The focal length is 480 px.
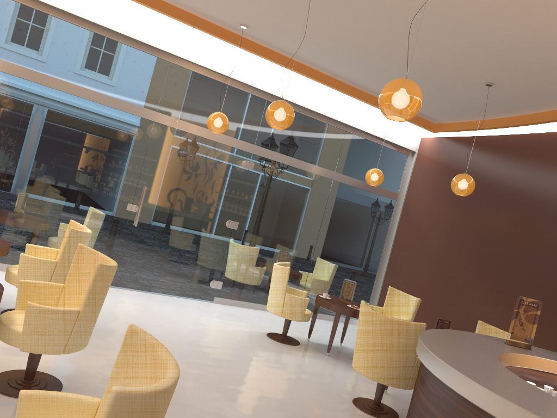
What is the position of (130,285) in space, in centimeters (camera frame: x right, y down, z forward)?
(-220, 113, 715)

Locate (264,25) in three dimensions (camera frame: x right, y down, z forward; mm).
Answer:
(-182, -2405, 6338)

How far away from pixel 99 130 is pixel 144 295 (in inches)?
96.5

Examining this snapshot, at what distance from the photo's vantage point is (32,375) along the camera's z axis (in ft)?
11.4

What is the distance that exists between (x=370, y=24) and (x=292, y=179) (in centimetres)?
327

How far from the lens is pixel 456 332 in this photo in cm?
388

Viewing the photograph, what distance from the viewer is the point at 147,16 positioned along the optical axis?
675cm

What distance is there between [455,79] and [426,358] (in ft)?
15.3

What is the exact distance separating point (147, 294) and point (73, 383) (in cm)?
355

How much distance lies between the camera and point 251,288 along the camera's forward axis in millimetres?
8090

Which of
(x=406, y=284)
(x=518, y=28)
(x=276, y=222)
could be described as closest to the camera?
(x=518, y=28)

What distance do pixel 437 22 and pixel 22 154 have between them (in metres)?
5.30

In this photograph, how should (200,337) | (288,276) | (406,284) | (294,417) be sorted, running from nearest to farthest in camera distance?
(294,417)
(200,337)
(288,276)
(406,284)

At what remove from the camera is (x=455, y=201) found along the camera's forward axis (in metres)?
8.25

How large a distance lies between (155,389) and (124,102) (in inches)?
233

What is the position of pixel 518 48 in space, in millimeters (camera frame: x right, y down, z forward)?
(2543, -1696, 5108)

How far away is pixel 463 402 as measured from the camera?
98.0 inches

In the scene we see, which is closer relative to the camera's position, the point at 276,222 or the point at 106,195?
the point at 106,195

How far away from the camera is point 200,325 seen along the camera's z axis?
6.25 meters

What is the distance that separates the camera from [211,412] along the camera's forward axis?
3820mm

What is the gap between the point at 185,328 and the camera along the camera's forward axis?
19.5 ft

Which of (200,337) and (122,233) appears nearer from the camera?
(200,337)
